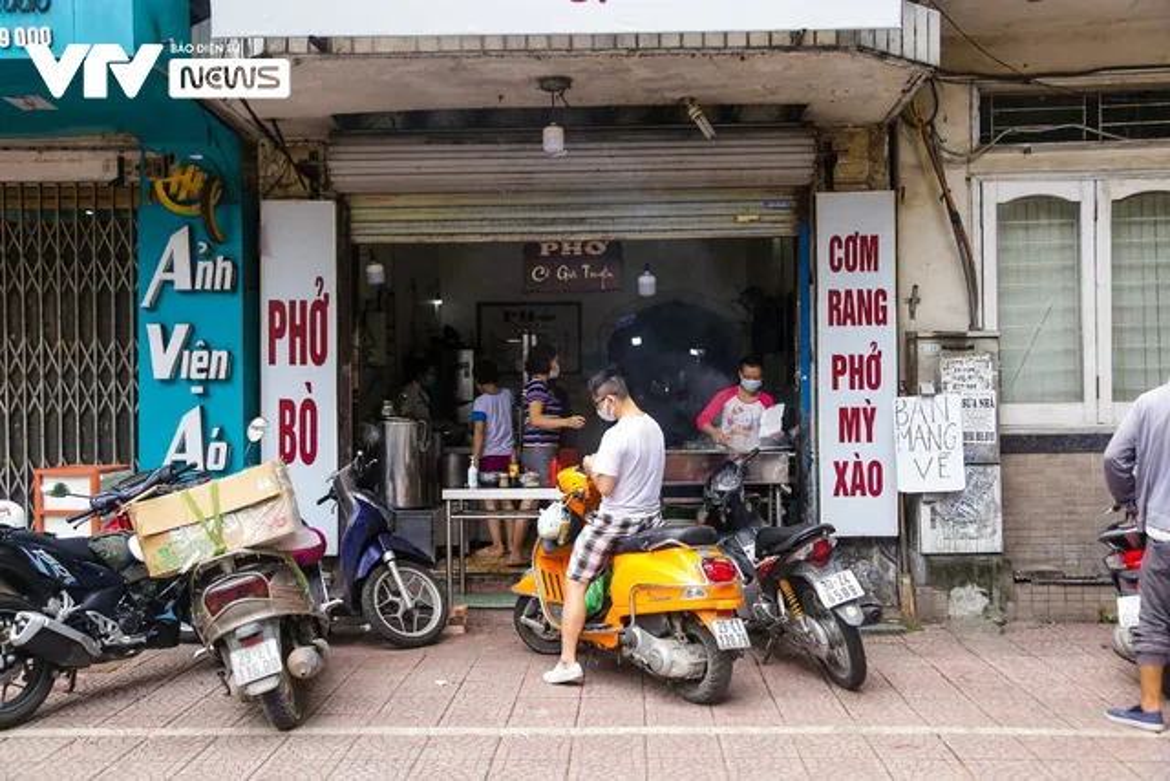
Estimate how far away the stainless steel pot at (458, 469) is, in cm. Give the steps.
Opposite edges: (456, 450), (456, 488)
True span ≈ 34.3 cm
Span in the image = 488 - 450 = 38 px
Focal length ≈ 1010 px
Distance = focal length × true span / span in the image = 1010 × 34.3 / 38 = 911.7 cm
